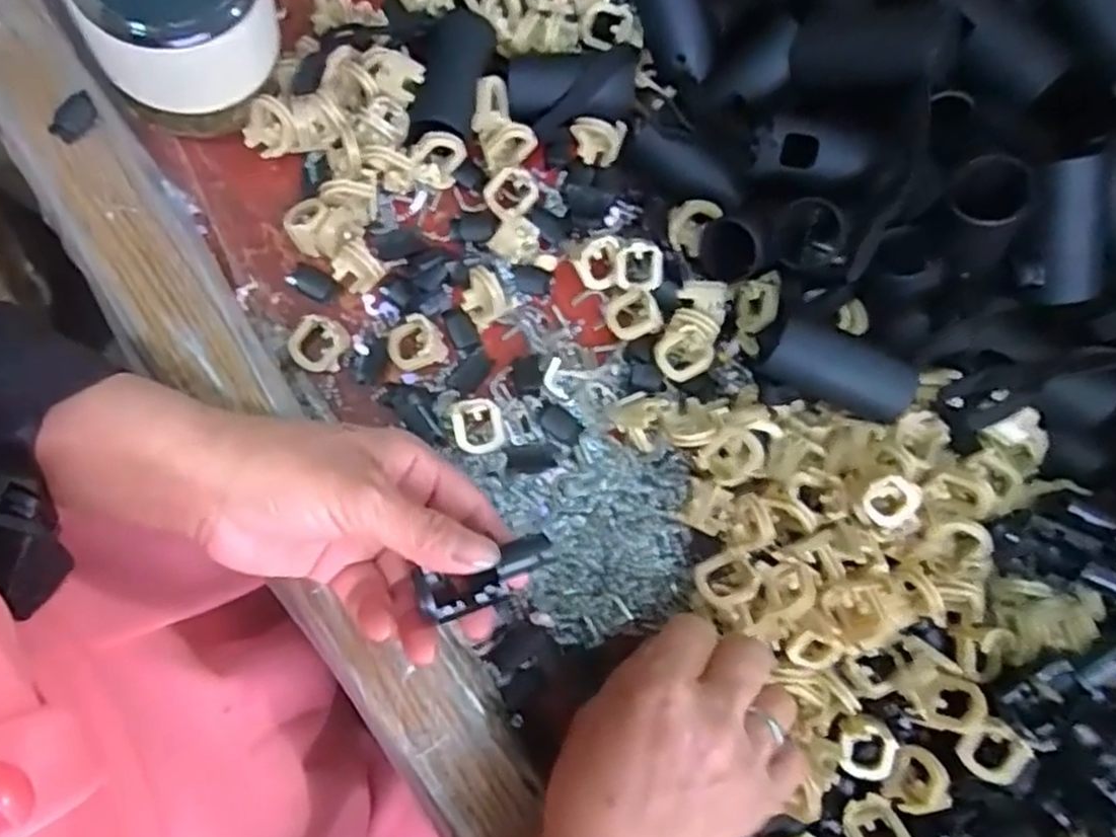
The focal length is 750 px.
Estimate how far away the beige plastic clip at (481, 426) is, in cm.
34.2
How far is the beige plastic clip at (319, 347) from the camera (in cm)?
34.2
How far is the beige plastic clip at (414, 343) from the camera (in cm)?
34.5
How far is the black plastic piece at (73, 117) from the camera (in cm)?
33.4
